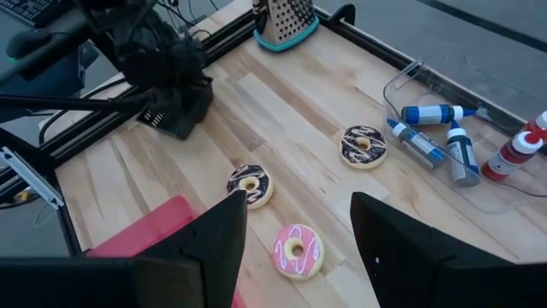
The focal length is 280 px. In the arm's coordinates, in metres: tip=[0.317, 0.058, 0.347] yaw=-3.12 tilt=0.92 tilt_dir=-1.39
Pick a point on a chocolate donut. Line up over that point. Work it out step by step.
Chocolate donut: pixel (363, 145)
Spot straight below the gripper: (330, 292)
Offset right in the picture ≈ 0.083 m
Offset up in the picture ≈ 0.236 m
Picture right, in the arm's axes = (cos(yaw), sin(yaw)) = (cos(-3.12), sin(-3.12)) = (-1.000, -0.022)
Picture up, in the arm's axes = (-sin(yaw), cos(yaw)) = (0.022, -1.000)
Move = offset right × picture right + offset up × picture up = 0.083 × (-1.000, -0.022) + 0.236 × (0.022, -1.000) = (-0.078, -0.238) m
New position = tip + move = (0.317, 0.058) + (-0.078, -0.238) = (0.239, -0.180) m
Length of the move = √((-0.078)² + (-0.238)²) = 0.250 m
Already lined up (within 0.02 m)? 0.250 ≥ 0.02, so no
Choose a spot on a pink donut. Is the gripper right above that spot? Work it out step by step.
Pink donut: pixel (299, 268)
Spot straight below the gripper: (330, 292)
Offset right in the picture ≈ -0.041 m
Offset up in the picture ≈ 0.030 m
Picture right, in the arm's axes = (cos(yaw), sin(yaw)) = (cos(-3.12), sin(-3.12)) = (-1.000, -0.022)
Picture up, in the arm's axes = (-sin(yaw), cos(yaw)) = (0.022, -1.000)
Move = offset right × picture right + offset up × picture up = -0.041 × (-1.000, -0.022) + 0.030 × (0.022, -1.000) = (0.042, -0.029) m
New position = tip + move = (0.317, 0.058) + (0.042, -0.029) = (0.359, 0.029) m
Length of the move = √(0.042² + (-0.029)²) = 0.051 m
Lined up (within 0.02 m)? 0.051 ≥ 0.02, so no
